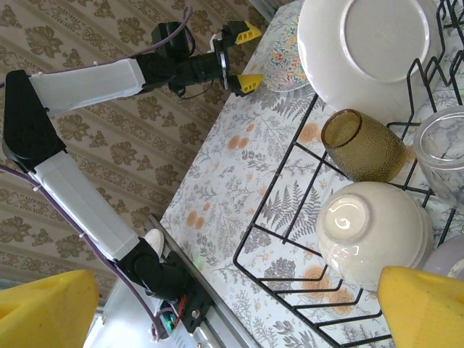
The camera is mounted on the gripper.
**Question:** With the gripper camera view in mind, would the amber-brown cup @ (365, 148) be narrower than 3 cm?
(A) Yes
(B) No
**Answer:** B

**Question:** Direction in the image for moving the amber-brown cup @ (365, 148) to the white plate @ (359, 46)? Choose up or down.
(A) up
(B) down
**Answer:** A

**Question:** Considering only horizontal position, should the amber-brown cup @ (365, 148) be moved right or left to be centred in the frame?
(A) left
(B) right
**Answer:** A

